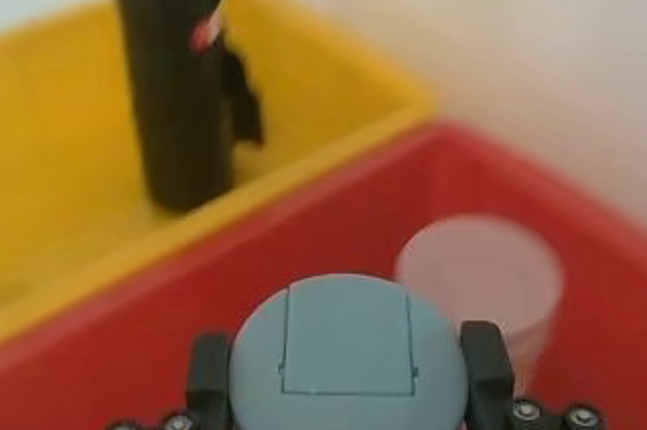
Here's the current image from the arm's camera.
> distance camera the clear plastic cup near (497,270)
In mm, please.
Roughly 240 millimeters from the viewpoint.
